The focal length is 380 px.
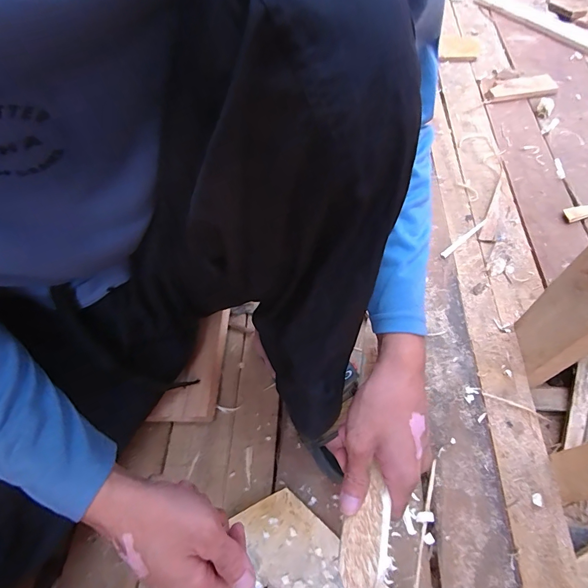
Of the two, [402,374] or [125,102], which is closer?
[125,102]

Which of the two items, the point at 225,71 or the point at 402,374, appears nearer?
the point at 225,71

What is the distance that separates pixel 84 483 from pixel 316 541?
28.5 centimetres

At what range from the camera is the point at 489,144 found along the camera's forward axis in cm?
82.7

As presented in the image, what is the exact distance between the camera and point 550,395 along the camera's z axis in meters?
0.84

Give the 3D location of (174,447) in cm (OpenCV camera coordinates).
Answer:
(-16.2, 21.2, 52.8)

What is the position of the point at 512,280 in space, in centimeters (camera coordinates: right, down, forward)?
(38.2, -2.2, 64.2)

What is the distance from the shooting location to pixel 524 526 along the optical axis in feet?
1.47

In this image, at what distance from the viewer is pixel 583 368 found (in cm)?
82.4

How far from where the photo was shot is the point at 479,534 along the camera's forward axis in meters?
0.44

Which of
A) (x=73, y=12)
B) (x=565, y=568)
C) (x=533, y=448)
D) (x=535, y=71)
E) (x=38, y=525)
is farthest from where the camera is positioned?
(x=535, y=71)

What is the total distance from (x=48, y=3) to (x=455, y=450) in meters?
0.57

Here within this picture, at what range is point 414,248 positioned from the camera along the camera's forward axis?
331 millimetres

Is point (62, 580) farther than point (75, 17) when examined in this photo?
Yes

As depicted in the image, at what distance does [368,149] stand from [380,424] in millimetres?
212

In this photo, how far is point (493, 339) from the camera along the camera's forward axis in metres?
0.59

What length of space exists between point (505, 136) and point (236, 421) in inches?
33.15

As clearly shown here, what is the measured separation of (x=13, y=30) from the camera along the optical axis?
6.27 inches

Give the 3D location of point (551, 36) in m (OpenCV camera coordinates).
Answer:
(0.751, -0.744, 1.082)

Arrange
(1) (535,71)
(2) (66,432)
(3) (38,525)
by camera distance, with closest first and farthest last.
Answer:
1. (2) (66,432)
2. (3) (38,525)
3. (1) (535,71)

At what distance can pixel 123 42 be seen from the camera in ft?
0.62

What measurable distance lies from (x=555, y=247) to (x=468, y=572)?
1.812 feet

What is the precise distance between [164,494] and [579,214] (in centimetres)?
82.1
